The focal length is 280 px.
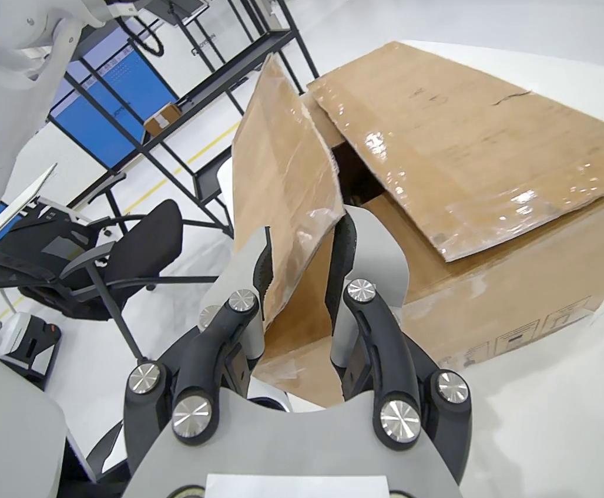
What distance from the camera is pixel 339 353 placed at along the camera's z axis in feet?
0.302

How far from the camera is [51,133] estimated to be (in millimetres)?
3162

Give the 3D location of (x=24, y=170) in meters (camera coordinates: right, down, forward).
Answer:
(-3.371, -0.928, 3.232)

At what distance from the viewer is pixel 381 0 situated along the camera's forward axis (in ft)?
9.244

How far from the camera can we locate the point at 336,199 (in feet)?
0.371

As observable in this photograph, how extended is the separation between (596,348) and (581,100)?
12.87 inches

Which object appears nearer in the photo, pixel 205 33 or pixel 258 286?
pixel 258 286

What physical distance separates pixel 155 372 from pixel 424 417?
0.066 m

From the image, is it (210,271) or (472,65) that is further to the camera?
(210,271)

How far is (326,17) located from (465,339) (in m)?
4.382

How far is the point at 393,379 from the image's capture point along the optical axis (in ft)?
0.219

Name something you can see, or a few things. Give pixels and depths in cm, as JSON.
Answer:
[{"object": "black chair", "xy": [123, 258], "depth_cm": 117.3}]

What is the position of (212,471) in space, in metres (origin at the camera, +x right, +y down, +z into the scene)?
(-0.017, 0.041, 0.054)

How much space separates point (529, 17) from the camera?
1.464 metres

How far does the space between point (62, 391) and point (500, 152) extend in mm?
2142

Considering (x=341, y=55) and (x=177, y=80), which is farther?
(x=177, y=80)

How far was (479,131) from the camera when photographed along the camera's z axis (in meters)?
0.167

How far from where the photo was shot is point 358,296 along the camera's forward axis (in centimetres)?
8.6
